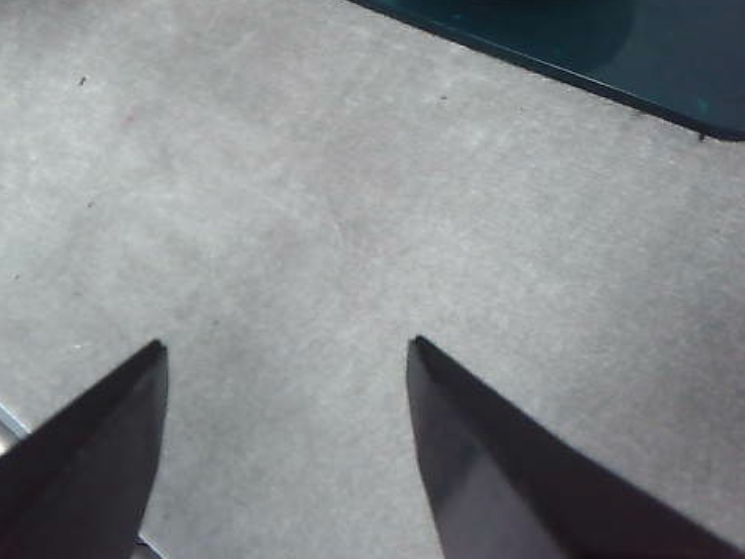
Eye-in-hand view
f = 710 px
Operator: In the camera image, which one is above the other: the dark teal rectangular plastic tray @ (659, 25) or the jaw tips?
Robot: The dark teal rectangular plastic tray @ (659, 25).
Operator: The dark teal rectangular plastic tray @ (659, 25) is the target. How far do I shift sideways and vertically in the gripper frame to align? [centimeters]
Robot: Right 15.8 cm, then up 2.9 cm.
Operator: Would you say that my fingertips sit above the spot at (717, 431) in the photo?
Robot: Yes.
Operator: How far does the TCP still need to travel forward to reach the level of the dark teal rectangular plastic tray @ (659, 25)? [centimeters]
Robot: 20.2 cm.
